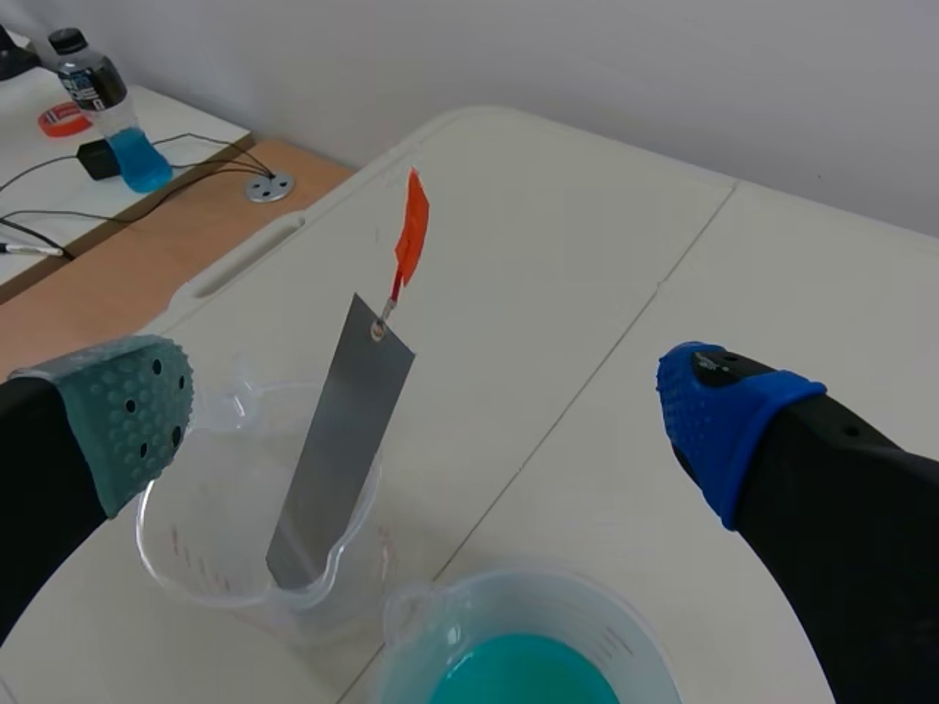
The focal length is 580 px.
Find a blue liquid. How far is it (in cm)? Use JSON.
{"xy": [144, 169], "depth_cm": 86.6}
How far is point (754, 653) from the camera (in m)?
0.251
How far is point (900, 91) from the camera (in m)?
0.413
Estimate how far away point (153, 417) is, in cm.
9.7
